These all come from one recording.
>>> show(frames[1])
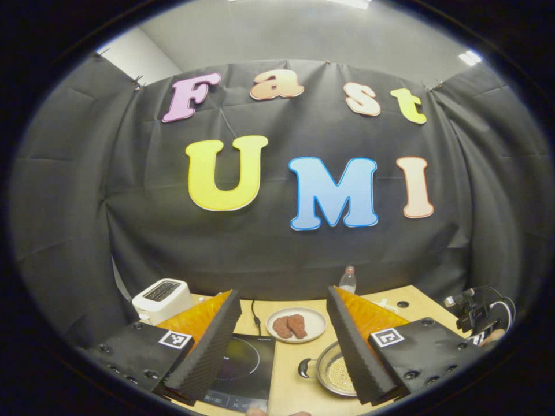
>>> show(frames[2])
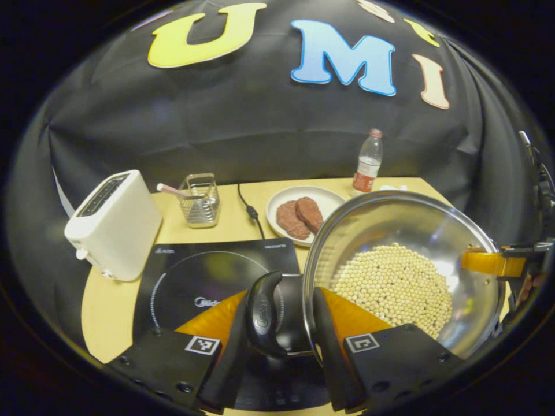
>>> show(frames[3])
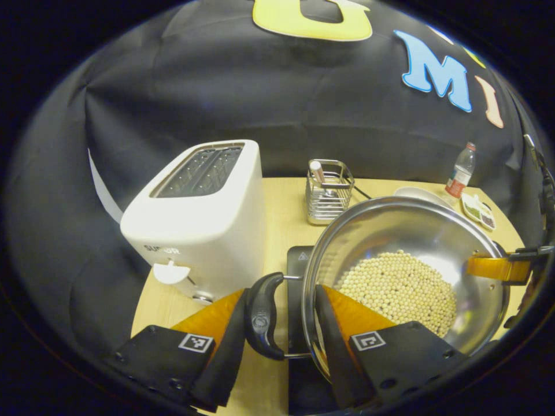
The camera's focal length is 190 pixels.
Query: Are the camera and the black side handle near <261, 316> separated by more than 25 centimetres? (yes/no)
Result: No.
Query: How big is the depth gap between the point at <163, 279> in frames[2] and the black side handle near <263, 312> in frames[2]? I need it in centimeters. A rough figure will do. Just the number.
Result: 14
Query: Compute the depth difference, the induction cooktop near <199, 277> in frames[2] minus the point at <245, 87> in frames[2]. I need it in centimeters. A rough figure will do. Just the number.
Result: -13
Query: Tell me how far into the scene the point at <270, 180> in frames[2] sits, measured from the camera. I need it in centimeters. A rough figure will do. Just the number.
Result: 60
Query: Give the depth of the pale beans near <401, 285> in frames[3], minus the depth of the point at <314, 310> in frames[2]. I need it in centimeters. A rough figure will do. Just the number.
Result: 7
